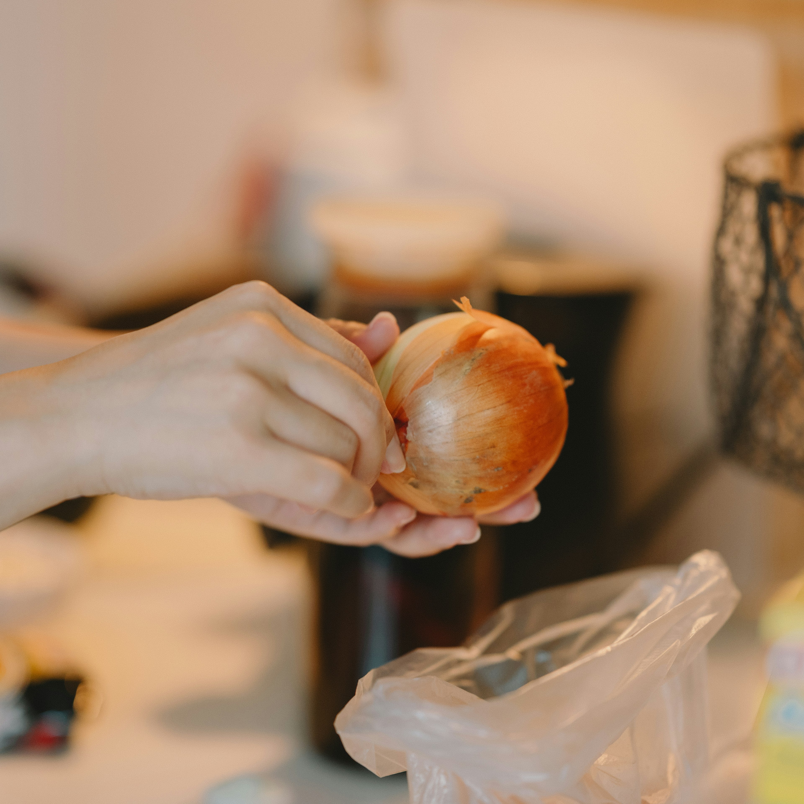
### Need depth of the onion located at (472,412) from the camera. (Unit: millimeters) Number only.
482

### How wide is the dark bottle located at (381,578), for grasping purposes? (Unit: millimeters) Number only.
87

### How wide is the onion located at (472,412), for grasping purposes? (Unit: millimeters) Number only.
83

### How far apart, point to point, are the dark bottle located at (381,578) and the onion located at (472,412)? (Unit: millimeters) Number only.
153

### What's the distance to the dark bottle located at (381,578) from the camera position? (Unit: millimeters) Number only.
607

